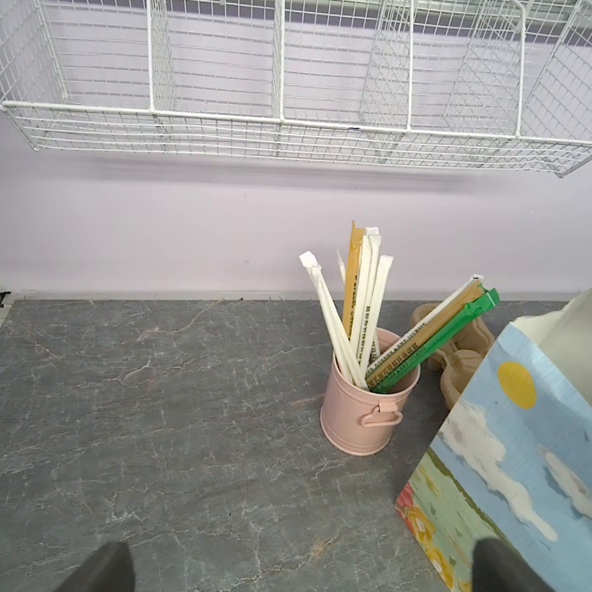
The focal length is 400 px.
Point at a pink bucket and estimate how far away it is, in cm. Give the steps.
Pixel: (360, 416)
Endpoints: (324, 397), (402, 414)
Size in the image = √((402 − 324)² + (414 − 397)²) = 80 px
Physical size ≈ 8.7 cm
Depth = focal length × physical size ÷ size in the image = 400 × 8.7 ÷ 80 = 43.5 cm
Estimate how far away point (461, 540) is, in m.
0.36
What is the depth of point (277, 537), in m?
0.42
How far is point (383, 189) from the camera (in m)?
0.59
